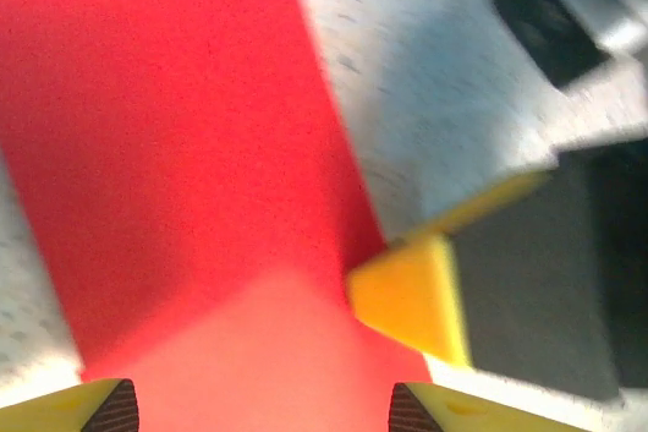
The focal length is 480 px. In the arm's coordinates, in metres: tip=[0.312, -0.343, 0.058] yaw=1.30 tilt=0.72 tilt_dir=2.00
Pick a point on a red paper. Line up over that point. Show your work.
Red paper: pixel (173, 156)
Going straight down, the gripper lands at: (172, 347)
Gap right in the image ≈ 0.000 m
Gap up in the image ≈ 0.052 m
Image right, in the arm's axes = (cos(yaw), sin(yaw)) = (cos(1.30), sin(1.30)) = (0.267, 0.964)
Image up, in the arm's axes = (-sin(yaw), cos(yaw)) = (-0.964, 0.267)
Move = gap right * image right + gap up * image up = 0.000 * (0.267, 0.964) + 0.052 * (-0.964, 0.267) = (-0.050, 0.014) m
New position = tip + move = (0.312, -0.343) + (-0.050, 0.014) = (0.262, -0.329) m
Distance to move = sqrt((-0.050)^2 + 0.014^2) = 0.052 m
Lined up already (within 0.02 m)? 0.052 >= 0.02, so no
